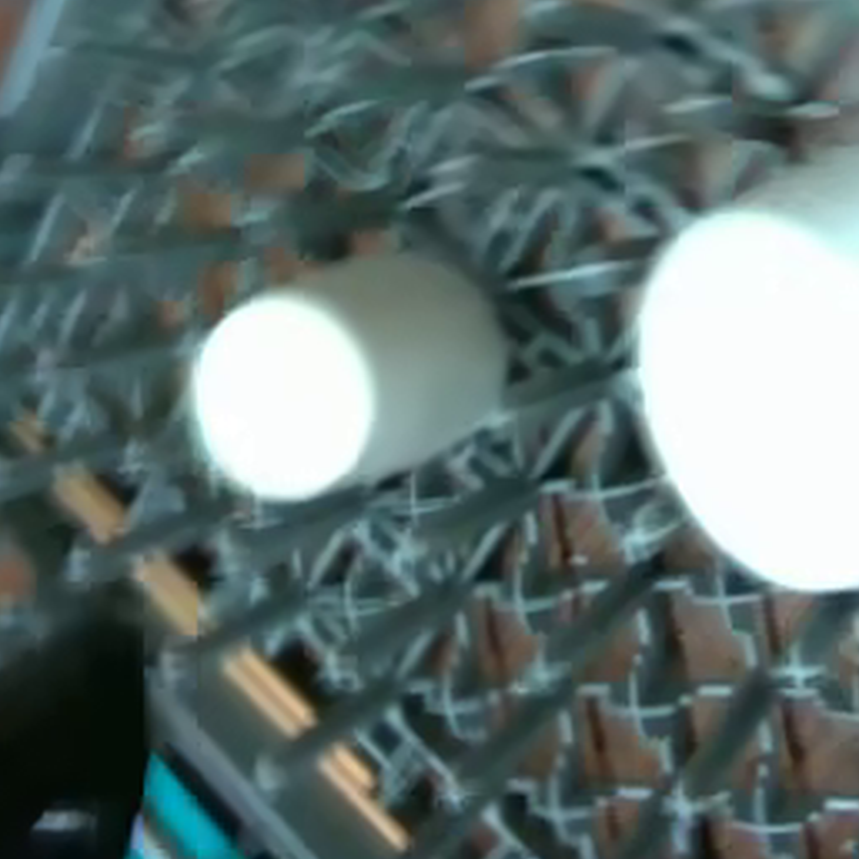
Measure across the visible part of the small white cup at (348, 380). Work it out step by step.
Actual size ≈ 6.2 cm
Edges: (314, 276), (380, 476)
Apparent size = √((380 - 314)² + (476 - 276)²) = 211 px
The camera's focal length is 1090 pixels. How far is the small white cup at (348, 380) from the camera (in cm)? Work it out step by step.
Distance from the camera = focal length · actual size / apparent size = 1090 · 6.2 / 211 = 32.0 cm
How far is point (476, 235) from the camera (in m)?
0.40
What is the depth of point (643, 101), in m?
0.37
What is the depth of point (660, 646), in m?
0.39
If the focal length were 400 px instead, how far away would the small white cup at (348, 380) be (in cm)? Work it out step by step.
Distance from the camera = focal length · actual size / apparent size = 400 · 6.2 / 211 = 11.8 cm
